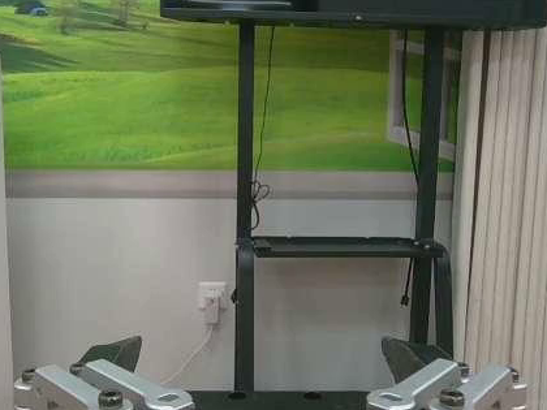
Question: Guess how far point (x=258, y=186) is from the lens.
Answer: 1.54m.

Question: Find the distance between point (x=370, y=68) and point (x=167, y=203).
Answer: 0.72m.

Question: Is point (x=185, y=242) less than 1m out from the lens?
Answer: Nope.

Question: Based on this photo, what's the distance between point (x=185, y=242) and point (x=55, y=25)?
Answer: 0.74m.

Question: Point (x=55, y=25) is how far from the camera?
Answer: 1.45m.

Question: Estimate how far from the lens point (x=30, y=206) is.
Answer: 1.49m.

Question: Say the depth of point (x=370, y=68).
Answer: 1.54m.

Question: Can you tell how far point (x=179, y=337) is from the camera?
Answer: 1.56m.

